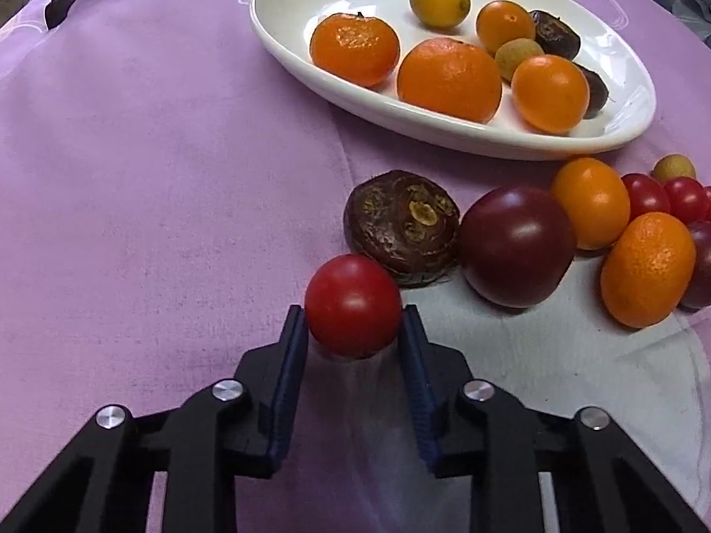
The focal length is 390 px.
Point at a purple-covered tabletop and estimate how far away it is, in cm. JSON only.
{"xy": [105, 186], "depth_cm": 15.7}
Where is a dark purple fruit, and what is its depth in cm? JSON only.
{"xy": [519, 246], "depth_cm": 10.9}
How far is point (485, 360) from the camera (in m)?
0.120
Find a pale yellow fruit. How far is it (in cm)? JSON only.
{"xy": [674, 168], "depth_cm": 15.1}
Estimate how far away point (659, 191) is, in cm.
13.1
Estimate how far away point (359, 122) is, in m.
0.178
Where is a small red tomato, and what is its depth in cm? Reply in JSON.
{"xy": [352, 306], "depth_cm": 10.4}
